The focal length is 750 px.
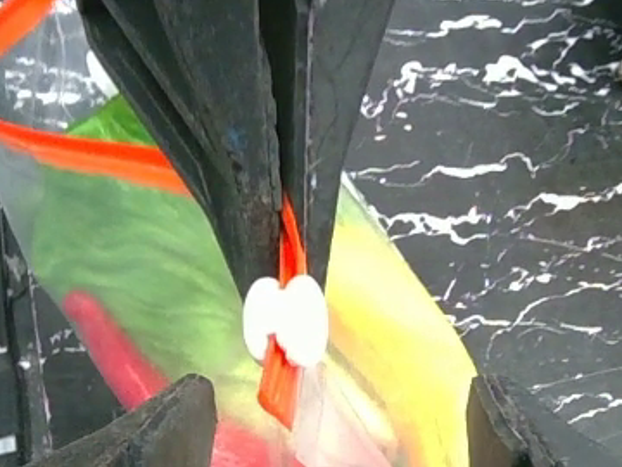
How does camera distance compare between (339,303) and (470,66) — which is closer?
(339,303)

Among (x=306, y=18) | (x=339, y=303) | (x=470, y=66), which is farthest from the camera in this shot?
(x=470, y=66)

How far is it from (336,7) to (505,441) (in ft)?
0.245

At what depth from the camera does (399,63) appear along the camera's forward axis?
1.862 ft

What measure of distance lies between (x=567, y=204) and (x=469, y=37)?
6.55 inches

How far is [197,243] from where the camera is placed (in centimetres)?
20.1

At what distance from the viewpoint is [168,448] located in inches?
4.37

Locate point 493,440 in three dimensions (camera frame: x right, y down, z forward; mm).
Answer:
(28, 32, 111)

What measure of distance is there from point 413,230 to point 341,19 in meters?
0.359

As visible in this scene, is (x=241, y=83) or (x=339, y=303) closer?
(x=241, y=83)

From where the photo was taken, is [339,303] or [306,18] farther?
[339,303]

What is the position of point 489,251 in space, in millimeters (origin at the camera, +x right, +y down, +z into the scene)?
(117, 12, 480)

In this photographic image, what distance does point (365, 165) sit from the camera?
0.508 meters

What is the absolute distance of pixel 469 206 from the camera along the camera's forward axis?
1.636 feet

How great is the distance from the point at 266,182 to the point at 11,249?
0.344 m

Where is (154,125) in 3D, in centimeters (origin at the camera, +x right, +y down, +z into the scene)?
(-3.0, -2.0, 15.1)

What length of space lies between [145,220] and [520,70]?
0.448m

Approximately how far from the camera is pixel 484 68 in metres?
0.577

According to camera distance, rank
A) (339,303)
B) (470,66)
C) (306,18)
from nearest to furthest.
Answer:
(306,18) → (339,303) → (470,66)

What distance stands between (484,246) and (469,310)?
5.1cm

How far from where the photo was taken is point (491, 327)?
44.8 cm

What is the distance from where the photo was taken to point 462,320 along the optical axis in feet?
1.467

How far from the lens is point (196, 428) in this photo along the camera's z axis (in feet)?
0.428
